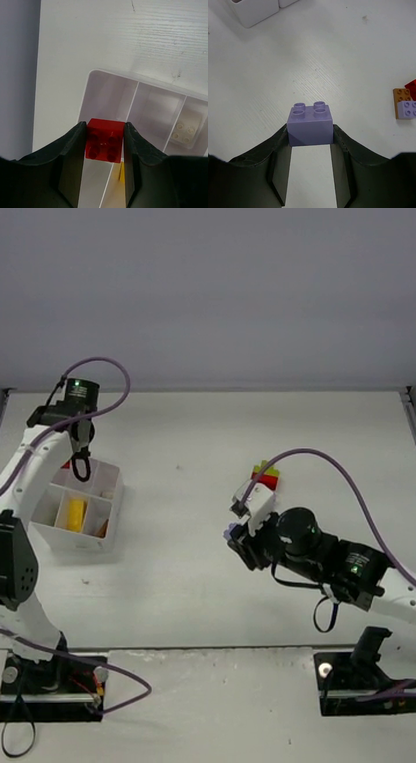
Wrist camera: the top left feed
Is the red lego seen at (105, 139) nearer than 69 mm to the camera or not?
no
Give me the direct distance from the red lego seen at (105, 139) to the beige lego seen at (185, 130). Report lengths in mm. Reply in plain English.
In the real scene, the red lego seen at (105, 139) and the beige lego seen at (185, 130) are separated by 163 mm, point to point.
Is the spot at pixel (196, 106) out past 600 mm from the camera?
no
